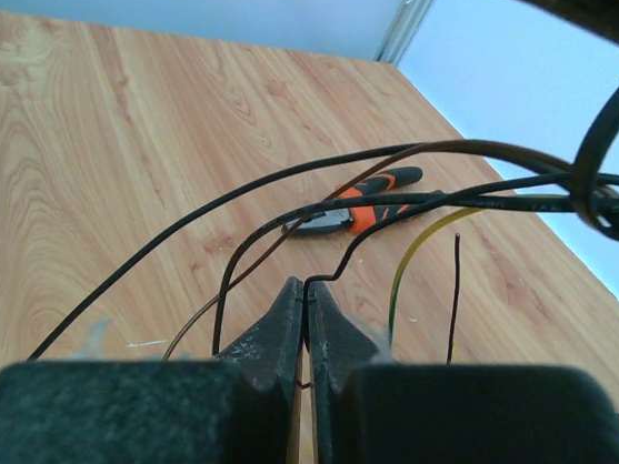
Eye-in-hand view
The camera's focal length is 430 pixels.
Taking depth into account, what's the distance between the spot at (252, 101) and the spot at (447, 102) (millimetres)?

It's about 343 millimetres.

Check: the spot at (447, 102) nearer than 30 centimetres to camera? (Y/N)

N

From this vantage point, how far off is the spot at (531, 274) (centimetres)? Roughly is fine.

Maybe 45 centimetres.

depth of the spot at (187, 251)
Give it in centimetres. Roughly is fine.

Roughly 31 centimetres from the viewpoint.

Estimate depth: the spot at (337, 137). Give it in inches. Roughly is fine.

About 19 inches.

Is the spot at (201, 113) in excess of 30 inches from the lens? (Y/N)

N

